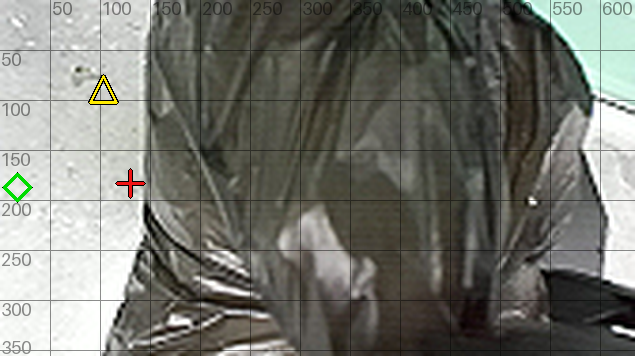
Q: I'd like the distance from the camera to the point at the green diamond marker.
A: About 58.6 cm.
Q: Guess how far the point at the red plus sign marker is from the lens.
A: The camera is 63.8 cm from the point at the red plus sign marker.
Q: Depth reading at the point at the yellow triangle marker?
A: The point at the yellow triangle marker sits about 64.4 cm away.
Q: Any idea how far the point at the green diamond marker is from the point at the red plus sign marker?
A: About 17.4 cm.
